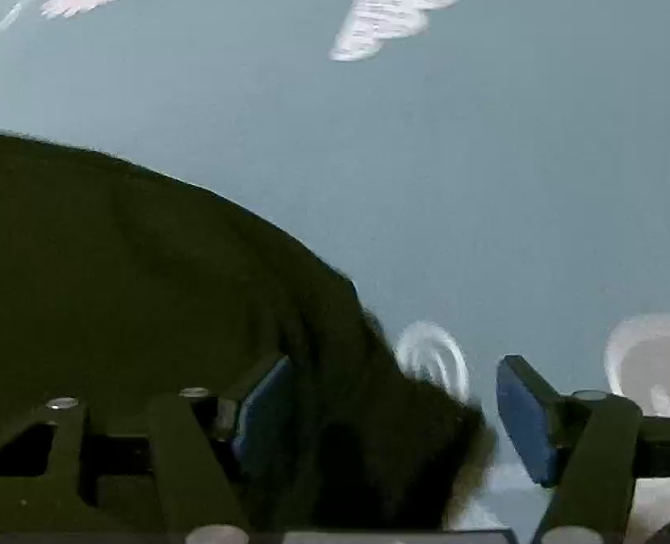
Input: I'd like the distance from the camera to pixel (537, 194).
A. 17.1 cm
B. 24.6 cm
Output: B
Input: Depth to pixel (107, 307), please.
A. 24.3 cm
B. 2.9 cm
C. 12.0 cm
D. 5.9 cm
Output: A
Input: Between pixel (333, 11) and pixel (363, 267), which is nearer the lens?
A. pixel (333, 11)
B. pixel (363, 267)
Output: B
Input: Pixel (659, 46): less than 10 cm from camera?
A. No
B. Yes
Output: A
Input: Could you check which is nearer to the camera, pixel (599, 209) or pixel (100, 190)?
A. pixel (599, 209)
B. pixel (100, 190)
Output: A
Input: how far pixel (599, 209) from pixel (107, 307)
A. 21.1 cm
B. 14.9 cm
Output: A
